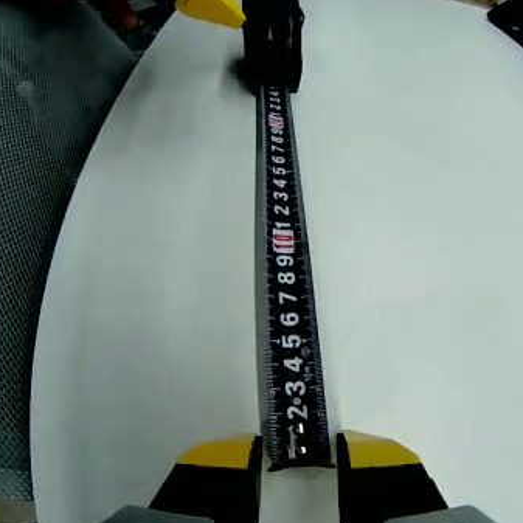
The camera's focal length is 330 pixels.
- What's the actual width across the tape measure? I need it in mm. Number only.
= 24
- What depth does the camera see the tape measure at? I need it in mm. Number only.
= 114
